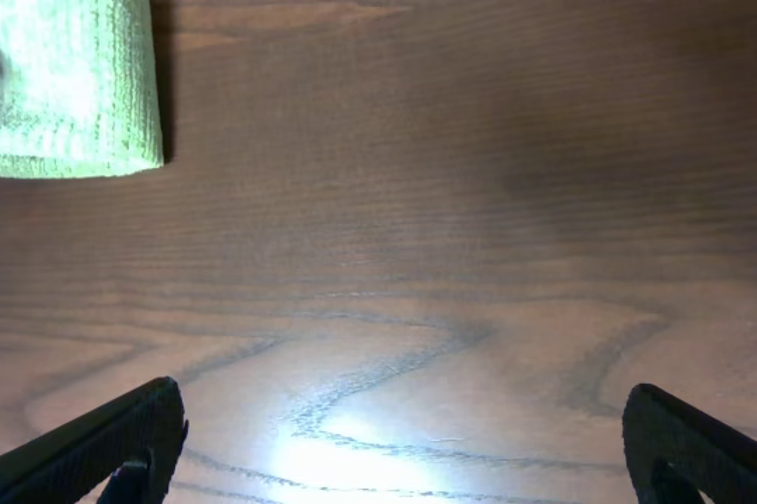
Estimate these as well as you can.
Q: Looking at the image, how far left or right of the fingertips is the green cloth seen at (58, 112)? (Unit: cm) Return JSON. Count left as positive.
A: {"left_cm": 19.0}
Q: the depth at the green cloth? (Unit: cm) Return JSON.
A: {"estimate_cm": 25.1}
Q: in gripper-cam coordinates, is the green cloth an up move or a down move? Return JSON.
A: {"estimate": "up"}
